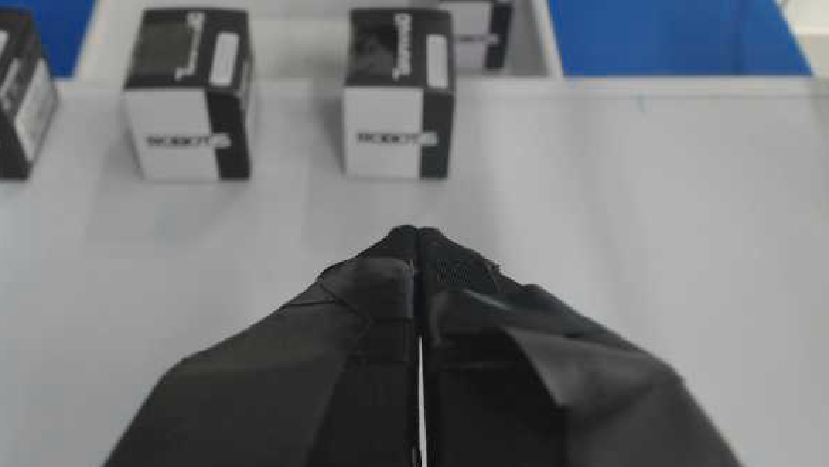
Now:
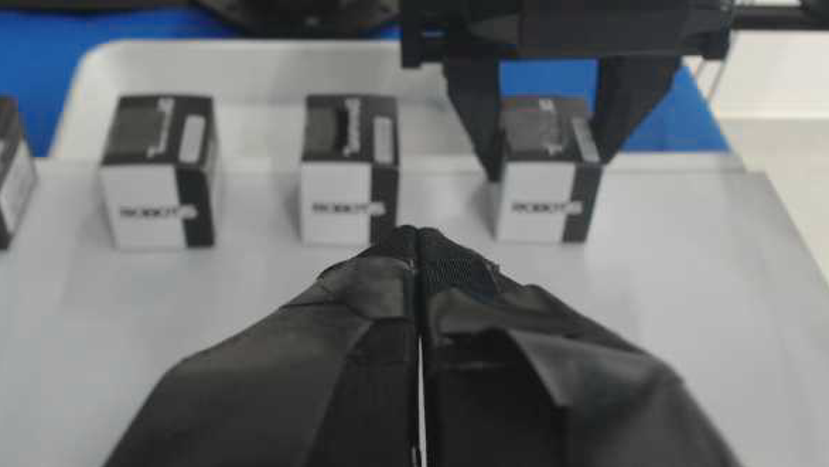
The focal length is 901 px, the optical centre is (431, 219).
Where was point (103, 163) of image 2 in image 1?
[127, 86]
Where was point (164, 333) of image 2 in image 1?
[197, 274]
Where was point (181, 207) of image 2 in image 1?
[213, 135]
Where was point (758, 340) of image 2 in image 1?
out of view
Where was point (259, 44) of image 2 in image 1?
out of view
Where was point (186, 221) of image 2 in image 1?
[218, 151]
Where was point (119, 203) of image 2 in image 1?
[145, 130]
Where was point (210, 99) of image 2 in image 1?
[244, 14]
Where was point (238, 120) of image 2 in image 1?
[275, 36]
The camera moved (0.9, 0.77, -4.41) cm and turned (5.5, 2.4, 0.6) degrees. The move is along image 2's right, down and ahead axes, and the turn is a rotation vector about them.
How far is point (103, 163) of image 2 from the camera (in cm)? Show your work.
Same point in image 1: (127, 86)
Lens distortion: small
Corrected for the turn = (127, 86) rotated by (-5.5, -2.4, -0.6) degrees = (86, 175)
Disparity in x = 86 - 103 = -17 px
Pixels from centre = 86 - 431 = -345 px
Depth = (focal length × move right - pixels from centre × move ahead) / disparity = (901 × 0.9 - (-345) × (-4.41)) / (-17) = (810.9 - 1521.45) / (-17) = -710.55 / (-17) = 41.8 cm
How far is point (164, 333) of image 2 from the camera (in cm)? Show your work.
Same point in image 1: (197, 274)
Lens distortion: small
Corrected for the turn = (197, 274) rotated by (-5.5, -2.4, -0.6) degrees = (155, 366)
Disparity in y = 366 - 333 = 33 px
Pixels from centre = 366 - 219 = 147 px
Depth = (focal length × move down - pixels from centre × move ahead) / disparity = (901 × 0.77 - 147 × (-4.41)) / 33 = (693.77 - (-648.27)) / 33 = 1342.04 / 33 = 40.7 cm
